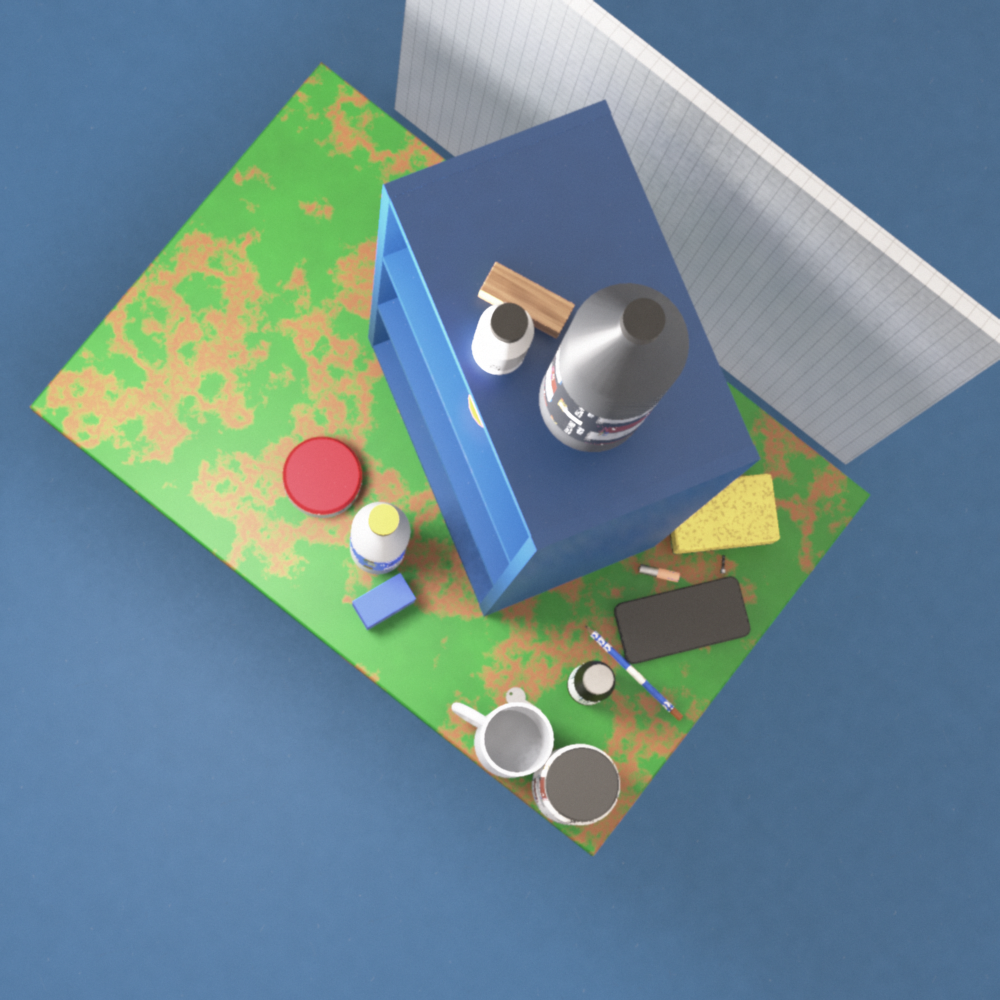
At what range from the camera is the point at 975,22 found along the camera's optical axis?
10.862ft

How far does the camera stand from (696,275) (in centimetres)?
294.4

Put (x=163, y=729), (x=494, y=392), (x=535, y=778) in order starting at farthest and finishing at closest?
1. (x=163, y=729)
2. (x=535, y=778)
3. (x=494, y=392)

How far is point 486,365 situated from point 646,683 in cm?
70.3

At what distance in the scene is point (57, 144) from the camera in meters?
3.184

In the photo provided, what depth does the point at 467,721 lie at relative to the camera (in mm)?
2470

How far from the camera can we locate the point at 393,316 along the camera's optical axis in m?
2.330

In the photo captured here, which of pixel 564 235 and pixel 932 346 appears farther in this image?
pixel 932 346

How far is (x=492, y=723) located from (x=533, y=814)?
644 mm

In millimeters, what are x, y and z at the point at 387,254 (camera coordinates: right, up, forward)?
(-103, 225, 2129)

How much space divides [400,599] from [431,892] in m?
0.746

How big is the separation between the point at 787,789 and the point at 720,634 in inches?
26.85

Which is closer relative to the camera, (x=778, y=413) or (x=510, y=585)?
(x=510, y=585)

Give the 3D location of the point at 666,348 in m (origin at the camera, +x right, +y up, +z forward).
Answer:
(0.119, 0.108, 1.657)

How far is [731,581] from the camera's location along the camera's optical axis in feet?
8.299

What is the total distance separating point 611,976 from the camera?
121.54 inches

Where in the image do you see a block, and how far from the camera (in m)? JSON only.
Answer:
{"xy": [383, 601], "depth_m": 2.463}

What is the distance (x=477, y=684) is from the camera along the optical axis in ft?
8.207
